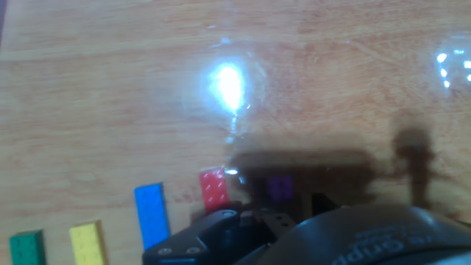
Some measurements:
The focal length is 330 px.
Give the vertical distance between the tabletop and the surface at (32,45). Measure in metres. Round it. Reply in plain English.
It's 0.00 m up.
